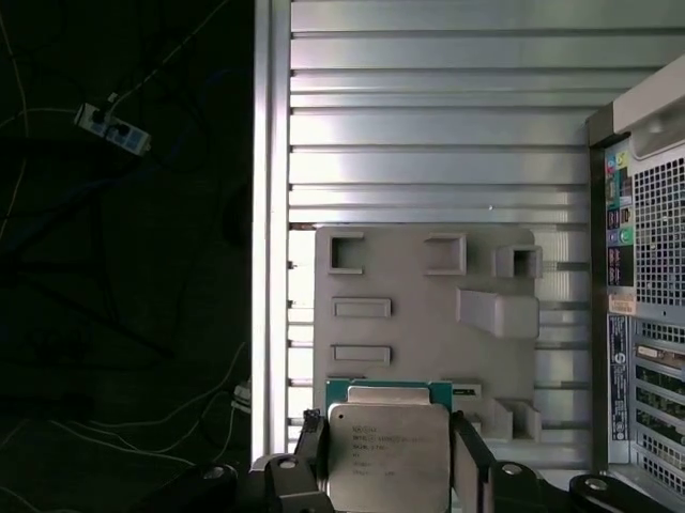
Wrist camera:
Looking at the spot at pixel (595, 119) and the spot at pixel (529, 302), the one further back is the spot at pixel (595, 119).
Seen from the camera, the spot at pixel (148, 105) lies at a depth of 49.9 inches.
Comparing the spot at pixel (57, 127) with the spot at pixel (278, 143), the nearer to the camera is the spot at pixel (278, 143).
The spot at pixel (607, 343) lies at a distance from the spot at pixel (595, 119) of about 8.4 inches.
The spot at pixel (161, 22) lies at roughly 50.2 inches from the camera.
